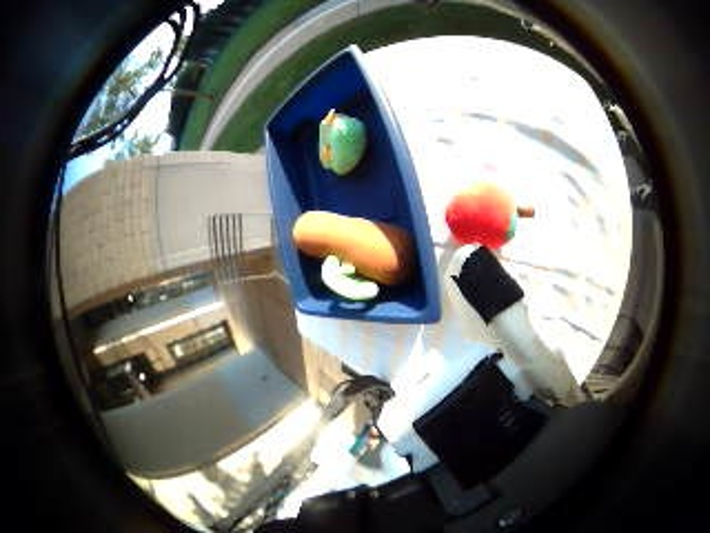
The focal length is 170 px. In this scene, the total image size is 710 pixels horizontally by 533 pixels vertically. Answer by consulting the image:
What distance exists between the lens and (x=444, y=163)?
19.6 centimetres

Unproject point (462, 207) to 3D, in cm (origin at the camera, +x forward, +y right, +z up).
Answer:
(15.4, 11.6, 5.8)

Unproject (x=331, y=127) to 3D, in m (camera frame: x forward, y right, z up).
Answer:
(0.206, -0.032, 0.199)

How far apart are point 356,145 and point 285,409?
12.473 feet

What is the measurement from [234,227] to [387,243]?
1.220 meters

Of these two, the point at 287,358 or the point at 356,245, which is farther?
the point at 287,358

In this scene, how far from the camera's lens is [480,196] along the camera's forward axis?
0.446 feet

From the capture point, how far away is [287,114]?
0.245 metres

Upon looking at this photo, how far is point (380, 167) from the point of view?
0.247m

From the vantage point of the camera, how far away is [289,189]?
300 millimetres

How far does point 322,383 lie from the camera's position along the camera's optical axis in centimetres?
210.6

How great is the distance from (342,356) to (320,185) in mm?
416

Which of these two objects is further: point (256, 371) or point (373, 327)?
point (256, 371)

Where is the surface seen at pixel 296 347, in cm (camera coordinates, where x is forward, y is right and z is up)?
(226.7, -85.5, -127.5)

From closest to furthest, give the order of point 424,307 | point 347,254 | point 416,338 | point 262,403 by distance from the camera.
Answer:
point 424,307 < point 347,254 < point 416,338 < point 262,403

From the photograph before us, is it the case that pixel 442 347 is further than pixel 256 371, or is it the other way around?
pixel 256 371

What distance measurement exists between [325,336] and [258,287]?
8.682 feet

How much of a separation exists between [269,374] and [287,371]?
55.5 cm

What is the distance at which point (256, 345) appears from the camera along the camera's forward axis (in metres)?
3.610

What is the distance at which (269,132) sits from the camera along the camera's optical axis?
26.6 cm

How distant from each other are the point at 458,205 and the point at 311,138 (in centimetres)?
33.0

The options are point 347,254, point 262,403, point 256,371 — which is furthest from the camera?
point 256,371

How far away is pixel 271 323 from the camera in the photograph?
259.8cm
